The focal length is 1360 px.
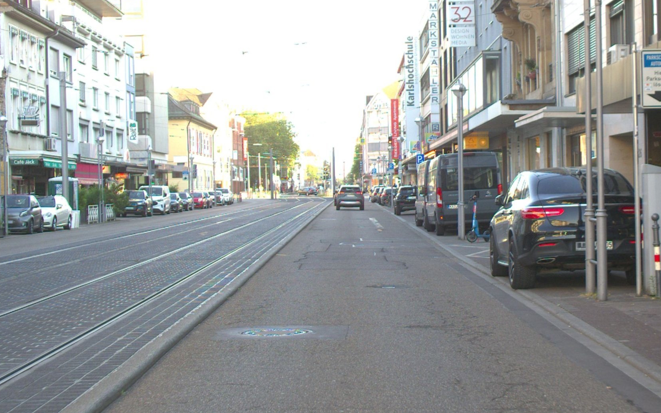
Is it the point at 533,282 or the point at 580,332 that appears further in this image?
the point at 533,282

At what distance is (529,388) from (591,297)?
312 inches

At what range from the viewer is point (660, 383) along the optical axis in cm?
1071

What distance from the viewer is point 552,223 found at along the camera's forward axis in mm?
18730

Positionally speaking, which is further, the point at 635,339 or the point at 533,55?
the point at 533,55

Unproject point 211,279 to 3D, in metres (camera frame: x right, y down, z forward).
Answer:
(-1.88, 1.15, 21.66)

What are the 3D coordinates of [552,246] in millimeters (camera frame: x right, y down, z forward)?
(3038, 541, 18587)

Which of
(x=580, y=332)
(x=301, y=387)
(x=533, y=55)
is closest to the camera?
(x=301, y=387)

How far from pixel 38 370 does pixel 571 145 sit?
32.4 meters

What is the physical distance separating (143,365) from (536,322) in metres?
5.73

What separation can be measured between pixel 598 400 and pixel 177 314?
23.2ft

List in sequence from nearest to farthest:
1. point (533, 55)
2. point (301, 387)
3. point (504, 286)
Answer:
point (301, 387), point (504, 286), point (533, 55)

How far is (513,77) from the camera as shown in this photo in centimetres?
5648

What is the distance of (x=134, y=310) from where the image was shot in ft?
54.8

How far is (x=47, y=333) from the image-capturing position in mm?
14045

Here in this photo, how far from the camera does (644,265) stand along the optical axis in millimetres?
19040

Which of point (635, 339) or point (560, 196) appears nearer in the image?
point (635, 339)

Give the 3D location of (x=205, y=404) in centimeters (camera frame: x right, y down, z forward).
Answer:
(-89, 139, 969)

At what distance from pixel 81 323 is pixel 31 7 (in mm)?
54337

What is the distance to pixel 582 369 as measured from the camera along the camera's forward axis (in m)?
11.4

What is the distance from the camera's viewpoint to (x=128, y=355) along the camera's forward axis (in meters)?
11.6

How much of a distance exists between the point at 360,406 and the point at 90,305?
821 centimetres

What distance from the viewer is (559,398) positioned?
9.98 m
